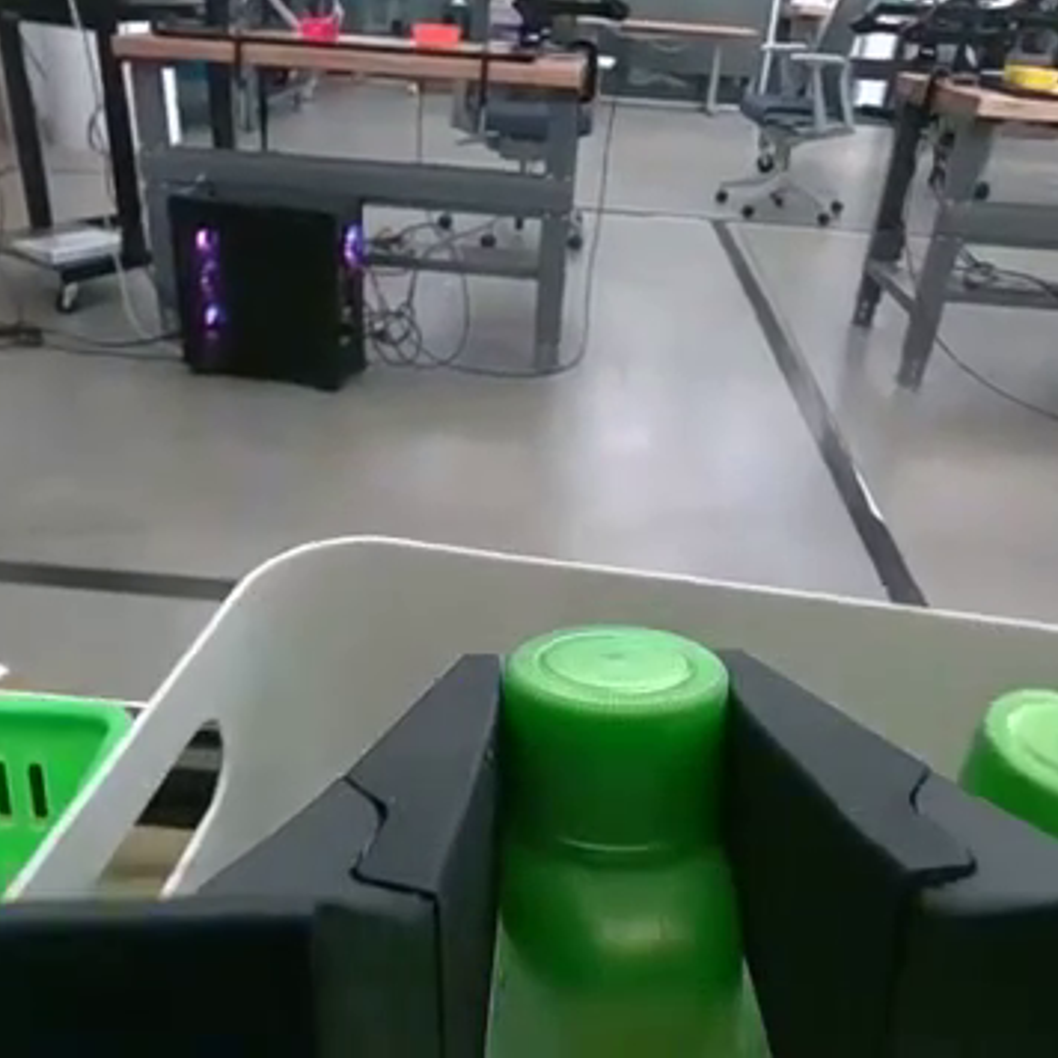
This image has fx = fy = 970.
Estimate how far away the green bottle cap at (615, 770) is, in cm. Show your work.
Physical size ~ 2.2 cm
Opposite edges: (615, 628), (615, 848)
Apparent size = 848 - 628 = 220 px
Depth = focal length * physical size / apparent size = 970 * 2.2 / 220 = 9.7 cm
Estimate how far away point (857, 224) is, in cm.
479.1
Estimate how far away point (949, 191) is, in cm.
292.7
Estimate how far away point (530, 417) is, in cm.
262.9
